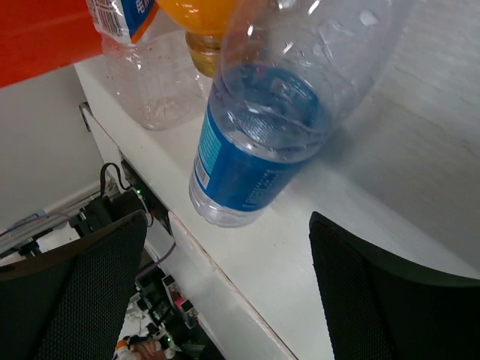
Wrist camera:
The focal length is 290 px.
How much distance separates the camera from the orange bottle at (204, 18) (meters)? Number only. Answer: 0.133
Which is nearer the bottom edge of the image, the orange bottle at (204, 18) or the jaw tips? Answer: the jaw tips
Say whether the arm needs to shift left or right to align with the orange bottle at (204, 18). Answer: left
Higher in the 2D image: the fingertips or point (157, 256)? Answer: the fingertips
